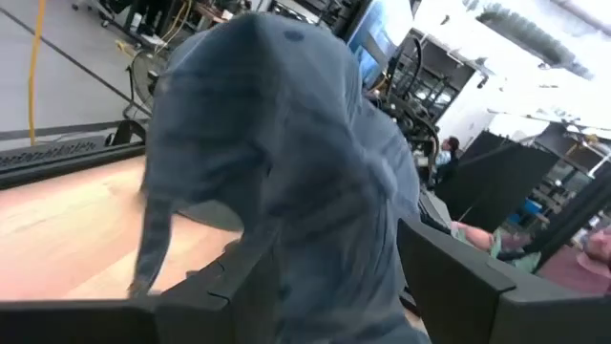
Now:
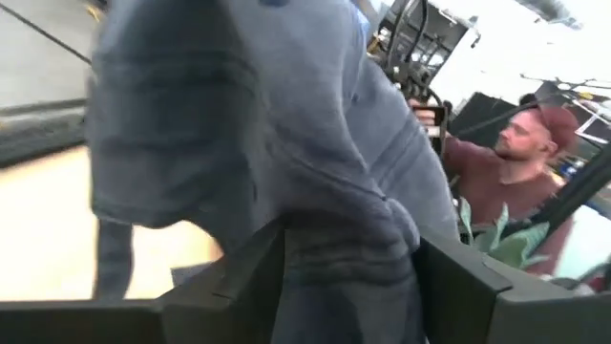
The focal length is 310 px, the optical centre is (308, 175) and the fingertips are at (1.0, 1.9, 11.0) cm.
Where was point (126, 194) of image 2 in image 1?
[173, 175]
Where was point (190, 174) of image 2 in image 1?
[221, 163]
